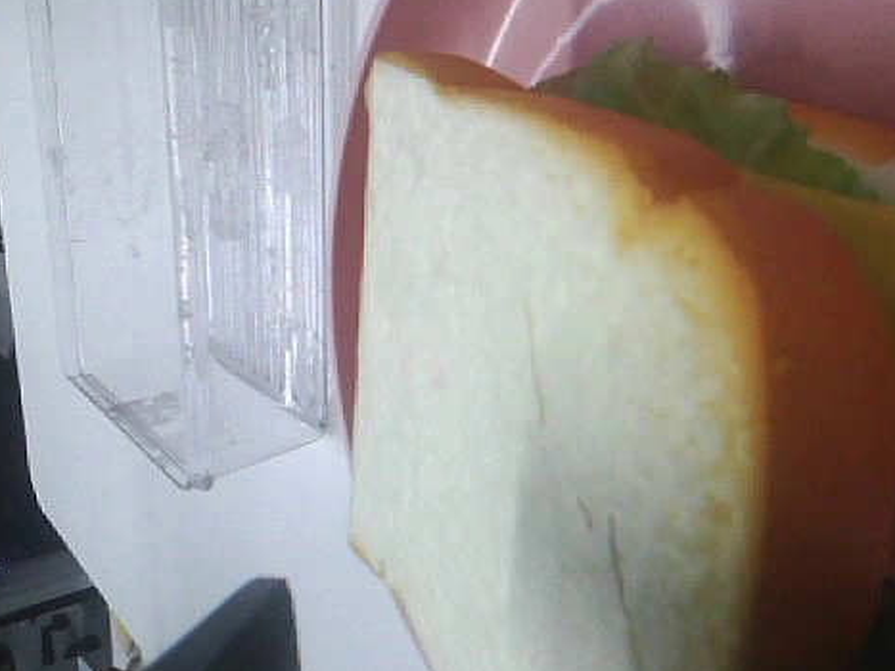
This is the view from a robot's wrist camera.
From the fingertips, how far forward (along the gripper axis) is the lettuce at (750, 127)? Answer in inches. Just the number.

2.0

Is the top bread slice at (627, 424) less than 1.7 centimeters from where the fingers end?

No

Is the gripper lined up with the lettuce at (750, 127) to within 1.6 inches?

No

